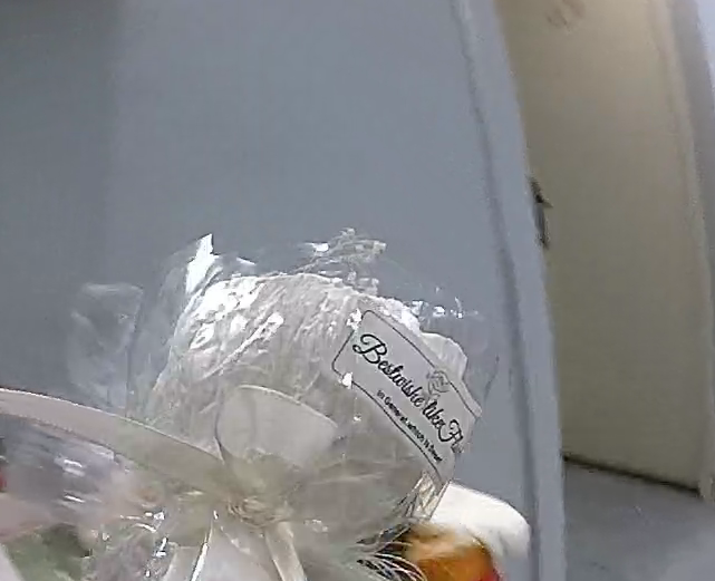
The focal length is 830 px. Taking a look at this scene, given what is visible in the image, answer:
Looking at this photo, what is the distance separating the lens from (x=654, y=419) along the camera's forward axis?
107.09 inches

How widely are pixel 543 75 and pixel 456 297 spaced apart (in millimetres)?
1584

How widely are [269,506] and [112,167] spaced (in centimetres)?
115.4

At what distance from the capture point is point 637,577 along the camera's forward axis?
6.950ft

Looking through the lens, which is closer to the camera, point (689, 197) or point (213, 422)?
point (213, 422)

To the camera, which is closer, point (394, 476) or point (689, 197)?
point (394, 476)

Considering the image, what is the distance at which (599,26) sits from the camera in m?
2.627

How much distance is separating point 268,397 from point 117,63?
1.194 meters

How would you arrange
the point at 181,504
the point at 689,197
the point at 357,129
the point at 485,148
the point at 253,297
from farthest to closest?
the point at 689,197 > the point at 485,148 > the point at 357,129 > the point at 253,297 > the point at 181,504

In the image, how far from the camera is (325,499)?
5.48 inches

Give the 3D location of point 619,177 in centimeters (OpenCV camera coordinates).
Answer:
(87.9, -39.4, 268.9)

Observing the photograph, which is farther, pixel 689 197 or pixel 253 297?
pixel 689 197

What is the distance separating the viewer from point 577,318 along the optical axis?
9.700 ft

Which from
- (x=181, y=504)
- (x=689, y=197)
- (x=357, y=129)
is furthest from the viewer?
(x=689, y=197)

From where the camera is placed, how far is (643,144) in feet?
8.457

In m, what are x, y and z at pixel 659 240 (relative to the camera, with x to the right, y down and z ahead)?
(0.985, -0.188, 2.596)

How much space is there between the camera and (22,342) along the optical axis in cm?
112.7

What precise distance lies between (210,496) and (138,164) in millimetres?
1168

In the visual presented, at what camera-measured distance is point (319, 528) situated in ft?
0.454

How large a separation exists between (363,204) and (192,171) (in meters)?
0.325

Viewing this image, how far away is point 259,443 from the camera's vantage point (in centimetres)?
13.7

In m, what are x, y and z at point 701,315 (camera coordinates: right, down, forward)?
(1.096, 0.042, 2.501)

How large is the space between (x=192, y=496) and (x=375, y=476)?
32 millimetres
